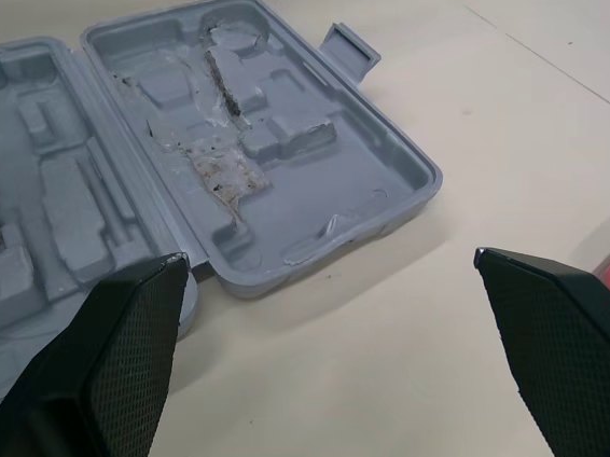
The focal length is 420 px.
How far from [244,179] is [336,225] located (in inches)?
2.07

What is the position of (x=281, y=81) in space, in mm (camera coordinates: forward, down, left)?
(254, -88, 14)

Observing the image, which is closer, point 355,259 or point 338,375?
point 338,375

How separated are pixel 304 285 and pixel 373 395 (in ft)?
0.173

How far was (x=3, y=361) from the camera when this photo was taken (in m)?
0.150

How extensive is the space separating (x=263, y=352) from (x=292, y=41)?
0.656 ft

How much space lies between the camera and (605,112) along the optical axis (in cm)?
29.9

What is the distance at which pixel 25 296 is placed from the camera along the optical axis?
0.154 metres

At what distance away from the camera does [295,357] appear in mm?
169

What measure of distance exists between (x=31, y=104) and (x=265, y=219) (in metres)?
0.141

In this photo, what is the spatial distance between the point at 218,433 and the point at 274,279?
58 mm

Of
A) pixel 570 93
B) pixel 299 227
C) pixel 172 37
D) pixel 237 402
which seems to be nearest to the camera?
pixel 237 402

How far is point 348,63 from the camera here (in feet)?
0.823

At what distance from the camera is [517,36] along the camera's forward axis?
13.64 inches

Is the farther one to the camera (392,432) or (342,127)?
(342,127)

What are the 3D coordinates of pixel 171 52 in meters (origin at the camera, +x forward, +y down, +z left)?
(0.260, -0.110, 0.083)

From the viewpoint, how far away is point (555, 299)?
7.4cm

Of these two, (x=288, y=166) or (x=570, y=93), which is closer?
(x=288, y=166)

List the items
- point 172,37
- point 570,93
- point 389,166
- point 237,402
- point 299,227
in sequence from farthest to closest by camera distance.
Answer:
point 570,93
point 172,37
point 389,166
point 299,227
point 237,402

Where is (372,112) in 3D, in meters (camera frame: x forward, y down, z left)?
(0.236, -0.064, -0.037)

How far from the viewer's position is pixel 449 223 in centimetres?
21.9

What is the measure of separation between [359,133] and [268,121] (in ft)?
0.166

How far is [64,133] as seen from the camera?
8.21 inches
